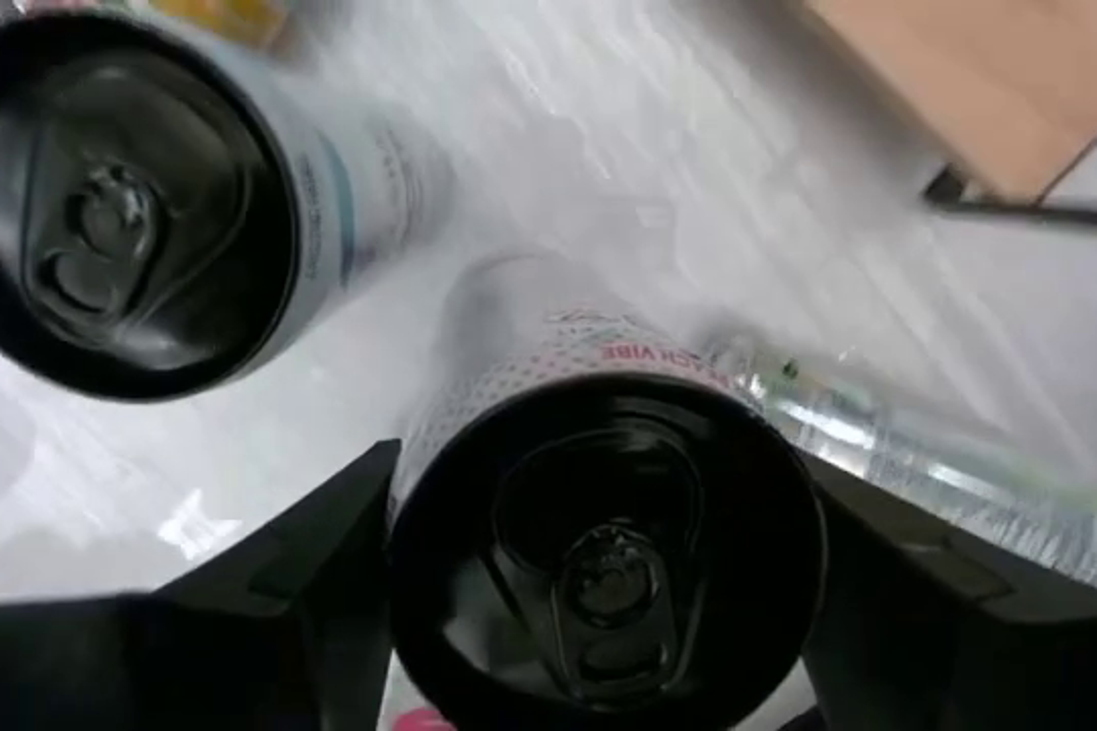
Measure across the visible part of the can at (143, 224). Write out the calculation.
Physical size ≈ 5.6 cm
Edges: (70, 387), (226, 43)
Size in the image = √((226 − 70)² + (387 − 43)²) = 378 px
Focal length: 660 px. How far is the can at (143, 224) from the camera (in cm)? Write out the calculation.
Distance from the camera = focal length × physical size ÷ size in the image = 660 × 5.6 ÷ 378 = 9.8 cm
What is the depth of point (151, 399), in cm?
10.2
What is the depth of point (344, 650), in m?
0.068
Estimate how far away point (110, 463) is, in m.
0.277
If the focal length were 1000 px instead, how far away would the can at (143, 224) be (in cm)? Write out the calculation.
Distance from the camera = focal length × physical size ÷ size in the image = 1000 × 5.6 ÷ 378 = 14.8 cm
